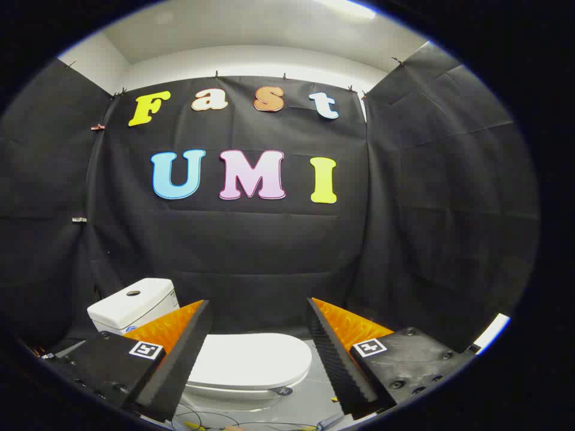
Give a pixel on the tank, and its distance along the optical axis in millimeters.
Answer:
(132, 304), 333 millimeters

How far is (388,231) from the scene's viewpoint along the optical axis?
980 millimetres

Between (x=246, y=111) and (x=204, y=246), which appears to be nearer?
(x=204, y=246)

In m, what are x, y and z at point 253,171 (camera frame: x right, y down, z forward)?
(-0.176, -0.268, 1.001)

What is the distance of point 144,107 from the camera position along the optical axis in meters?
0.880

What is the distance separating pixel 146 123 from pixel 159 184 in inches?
20.90

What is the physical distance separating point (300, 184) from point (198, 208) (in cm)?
55.6

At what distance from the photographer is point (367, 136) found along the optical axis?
118.3cm

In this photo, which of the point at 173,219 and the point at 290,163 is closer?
the point at 173,219

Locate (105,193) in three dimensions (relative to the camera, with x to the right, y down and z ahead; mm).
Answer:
(-1030, -169, 762)

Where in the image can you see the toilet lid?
(251, 361)

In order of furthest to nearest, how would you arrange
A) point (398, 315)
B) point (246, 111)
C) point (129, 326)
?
point (246, 111) → point (398, 315) → point (129, 326)

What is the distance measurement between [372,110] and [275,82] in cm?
72.0

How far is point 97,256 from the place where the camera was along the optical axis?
69.2cm

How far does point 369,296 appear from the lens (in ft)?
3.179

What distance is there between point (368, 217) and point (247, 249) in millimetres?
729

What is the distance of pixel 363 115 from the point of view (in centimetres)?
119.0

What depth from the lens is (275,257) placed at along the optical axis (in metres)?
0.979

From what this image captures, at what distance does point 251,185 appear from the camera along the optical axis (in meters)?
0.989
